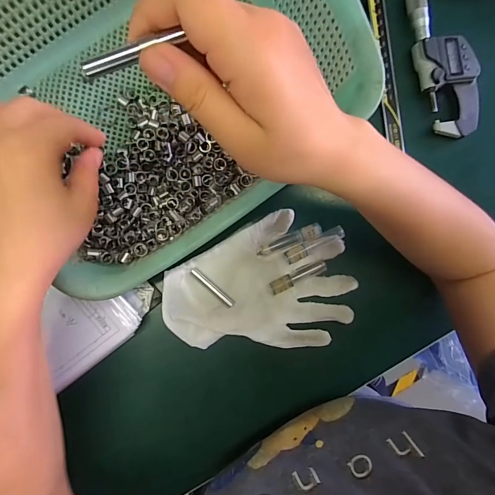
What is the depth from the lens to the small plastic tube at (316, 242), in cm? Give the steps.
Edges: (286, 258), (343, 229)
Actual span across the line of sight ≈ 6.1 cm
Span in pixels = √((343 − 286)² + (258 − 229)²) = 64 px
Focal length ≈ 340 px
Distance = focal length × actual span ÷ span in pixels = 340 × 6.1 ÷ 64 = 32.4 cm
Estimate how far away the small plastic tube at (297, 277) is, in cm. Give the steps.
Edges: (270, 289), (325, 263)
Actual span across the line of sight ≈ 5.7 cm
Span in pixels = √((325 − 270)² + (289 − 263)²) = 61 px
Distance = focal length × actual span ÷ span in pixels = 340 × 5.7 ÷ 61 = 31.8 cm
